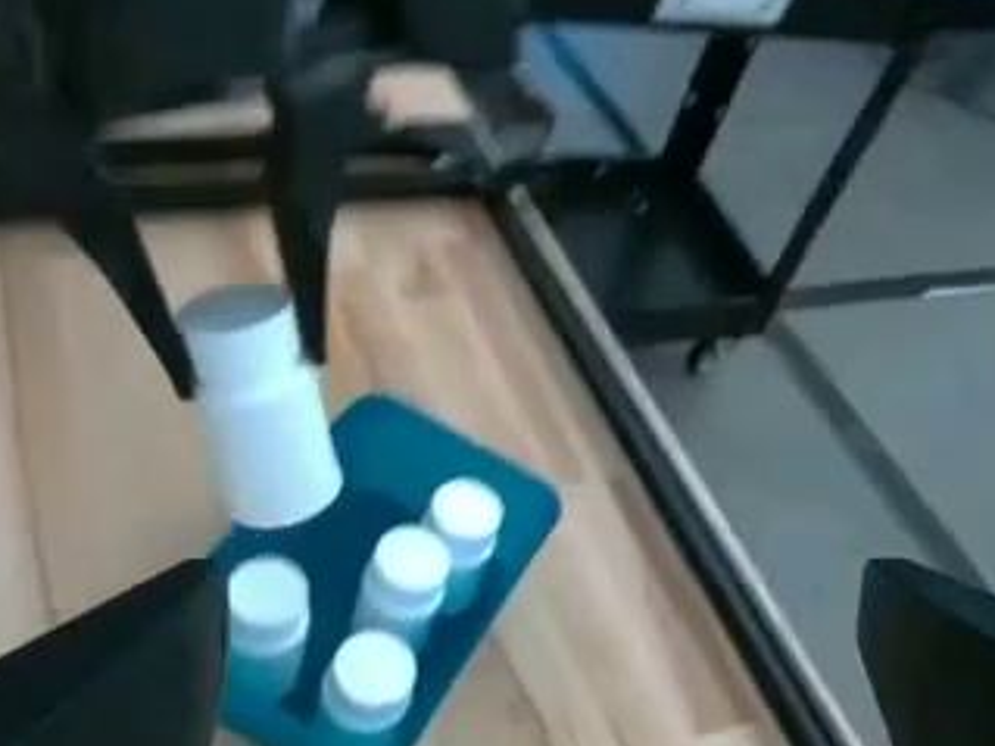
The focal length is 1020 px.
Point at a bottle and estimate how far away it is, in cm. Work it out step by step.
Pixel: (276, 466)
Edges: (233, 287), (289, 525)
Apparent span = sqrt((289 - 233)**2 + (525 - 287)**2) = 244 px
True span ~ 7.7 cm
Distance = focal length * true span / apparent span = 1020 * 7.7 / 244 = 32.2 cm
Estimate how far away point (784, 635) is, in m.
0.575
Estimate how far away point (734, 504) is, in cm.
183.3
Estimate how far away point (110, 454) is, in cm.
57.0
